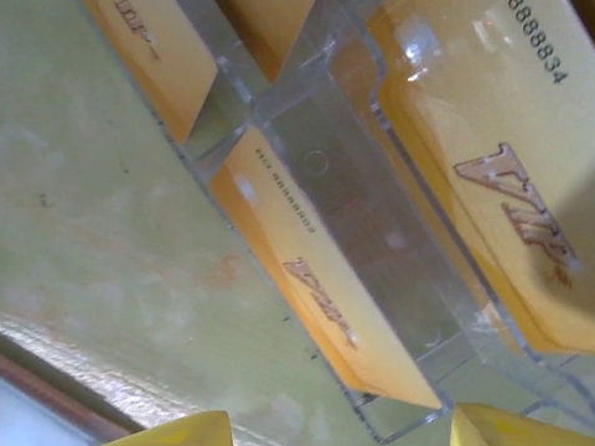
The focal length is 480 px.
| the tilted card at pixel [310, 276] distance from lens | 13.8 cm |
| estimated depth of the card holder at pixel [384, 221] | 16.5 cm |
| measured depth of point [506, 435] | 7.2 cm |
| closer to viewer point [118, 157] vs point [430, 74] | Point [430, 74] |
